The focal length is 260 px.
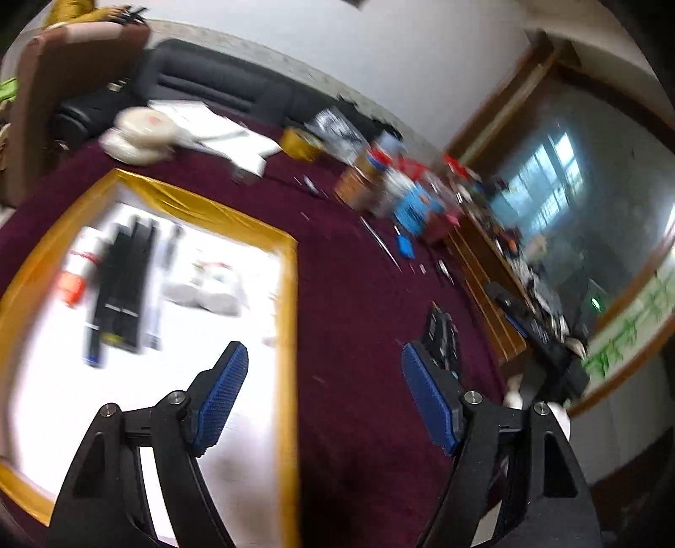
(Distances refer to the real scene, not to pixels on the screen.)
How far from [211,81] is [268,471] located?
1.574 meters

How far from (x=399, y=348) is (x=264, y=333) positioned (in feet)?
0.638

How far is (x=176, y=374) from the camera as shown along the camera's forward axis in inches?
6.45

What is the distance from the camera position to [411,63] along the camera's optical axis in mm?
1211

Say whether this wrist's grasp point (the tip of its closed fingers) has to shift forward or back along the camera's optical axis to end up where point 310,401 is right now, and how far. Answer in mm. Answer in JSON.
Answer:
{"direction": "forward", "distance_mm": 85}

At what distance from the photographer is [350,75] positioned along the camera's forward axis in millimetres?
1289

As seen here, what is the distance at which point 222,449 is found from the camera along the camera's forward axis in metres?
0.146

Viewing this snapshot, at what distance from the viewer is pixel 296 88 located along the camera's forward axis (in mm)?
1186

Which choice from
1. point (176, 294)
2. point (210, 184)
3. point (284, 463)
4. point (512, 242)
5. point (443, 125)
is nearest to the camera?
point (284, 463)

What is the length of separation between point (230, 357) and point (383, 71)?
185.5cm

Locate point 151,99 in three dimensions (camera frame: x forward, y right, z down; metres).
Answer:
(0.890, -0.909, -0.932)

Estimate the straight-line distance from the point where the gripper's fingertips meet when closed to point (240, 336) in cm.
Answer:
11.7

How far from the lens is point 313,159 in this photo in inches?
23.28

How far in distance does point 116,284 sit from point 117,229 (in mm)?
66

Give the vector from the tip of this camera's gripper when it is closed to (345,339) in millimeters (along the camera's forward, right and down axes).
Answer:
(161, 24, 37)

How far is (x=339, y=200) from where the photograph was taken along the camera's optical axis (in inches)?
21.04

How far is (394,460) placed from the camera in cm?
21.2

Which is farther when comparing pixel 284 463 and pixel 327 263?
pixel 327 263

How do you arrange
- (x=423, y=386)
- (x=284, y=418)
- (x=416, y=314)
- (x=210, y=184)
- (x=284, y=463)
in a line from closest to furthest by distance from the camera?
(x=423, y=386), (x=284, y=463), (x=284, y=418), (x=210, y=184), (x=416, y=314)

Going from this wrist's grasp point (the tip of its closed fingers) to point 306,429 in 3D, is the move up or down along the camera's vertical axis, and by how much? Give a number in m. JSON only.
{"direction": "down", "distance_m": 0.096}

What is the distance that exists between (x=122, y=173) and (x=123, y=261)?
10.7 cm

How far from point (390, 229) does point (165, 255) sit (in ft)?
1.607

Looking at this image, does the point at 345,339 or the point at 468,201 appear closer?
the point at 345,339

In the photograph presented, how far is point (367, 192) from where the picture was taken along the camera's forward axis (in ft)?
1.678

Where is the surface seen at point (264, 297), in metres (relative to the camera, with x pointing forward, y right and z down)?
(0.252, -0.059, 0.020)

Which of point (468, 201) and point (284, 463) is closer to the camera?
point (284, 463)

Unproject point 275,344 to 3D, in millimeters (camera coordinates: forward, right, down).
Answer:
(226, -44, 60)
